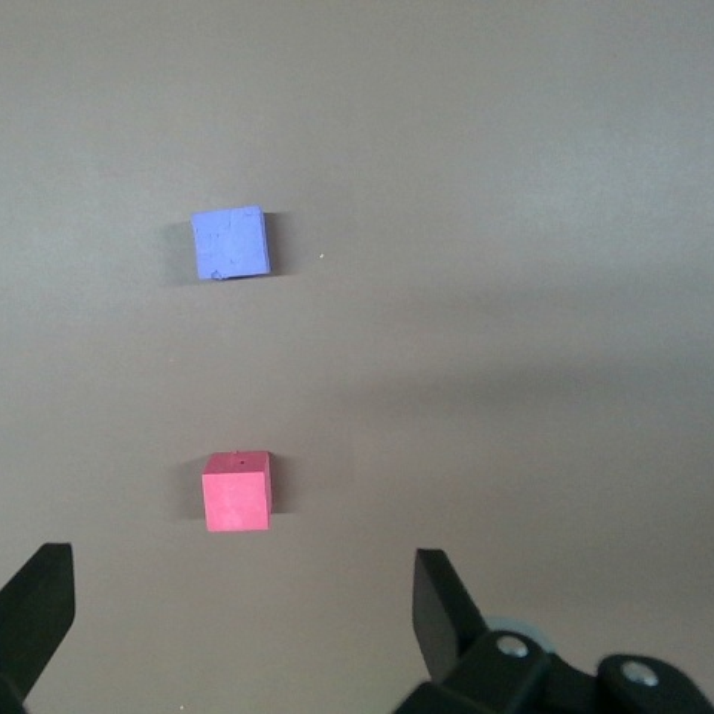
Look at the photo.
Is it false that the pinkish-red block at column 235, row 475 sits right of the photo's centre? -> Yes.
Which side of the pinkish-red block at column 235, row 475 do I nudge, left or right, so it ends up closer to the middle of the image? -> Left.
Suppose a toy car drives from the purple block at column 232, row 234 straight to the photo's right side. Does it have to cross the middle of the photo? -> Yes.
